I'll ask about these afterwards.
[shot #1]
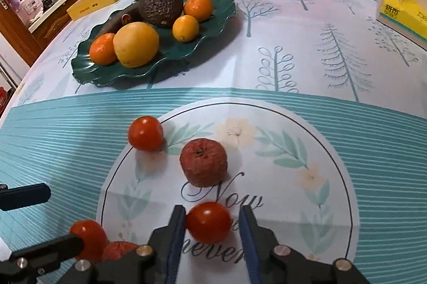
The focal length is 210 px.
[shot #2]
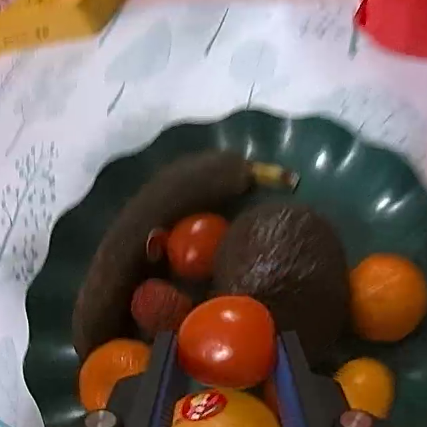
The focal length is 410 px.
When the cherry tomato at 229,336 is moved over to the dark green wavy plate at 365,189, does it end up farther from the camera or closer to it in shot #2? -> farther
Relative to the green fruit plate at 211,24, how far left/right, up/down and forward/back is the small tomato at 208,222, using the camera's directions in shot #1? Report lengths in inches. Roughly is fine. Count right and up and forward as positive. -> +0, -8, -4
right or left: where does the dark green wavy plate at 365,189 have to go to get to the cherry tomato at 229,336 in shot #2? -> left
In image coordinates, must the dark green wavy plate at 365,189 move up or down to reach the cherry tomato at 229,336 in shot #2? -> down
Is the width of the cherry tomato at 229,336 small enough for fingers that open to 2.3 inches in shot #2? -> yep
